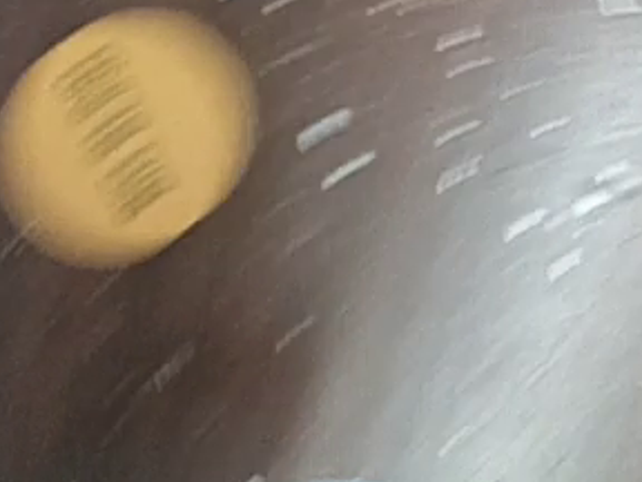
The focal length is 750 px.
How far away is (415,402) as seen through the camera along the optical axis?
16.2 cm

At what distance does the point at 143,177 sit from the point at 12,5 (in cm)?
5.0

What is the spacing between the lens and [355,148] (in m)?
0.158

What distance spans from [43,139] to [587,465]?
0.472 ft

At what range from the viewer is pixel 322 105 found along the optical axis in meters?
0.157

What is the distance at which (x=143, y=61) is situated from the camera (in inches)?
6.00

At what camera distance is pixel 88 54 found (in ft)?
0.498

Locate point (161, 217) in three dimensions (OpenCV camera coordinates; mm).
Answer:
(-33, -5, 154)

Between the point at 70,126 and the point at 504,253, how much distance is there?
0.321ft

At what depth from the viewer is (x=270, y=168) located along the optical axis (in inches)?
6.20

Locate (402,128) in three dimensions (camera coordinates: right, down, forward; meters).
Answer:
(0.017, -0.024, 0.158)

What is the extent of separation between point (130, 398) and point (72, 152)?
0.054 m

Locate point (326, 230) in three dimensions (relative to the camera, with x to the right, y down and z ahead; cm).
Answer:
(0.1, -0.2, 15.9)

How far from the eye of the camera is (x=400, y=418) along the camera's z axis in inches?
6.36

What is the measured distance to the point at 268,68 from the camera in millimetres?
156

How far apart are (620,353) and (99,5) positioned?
0.465 feet

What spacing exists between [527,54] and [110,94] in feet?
0.300

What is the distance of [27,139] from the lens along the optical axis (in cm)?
15.2
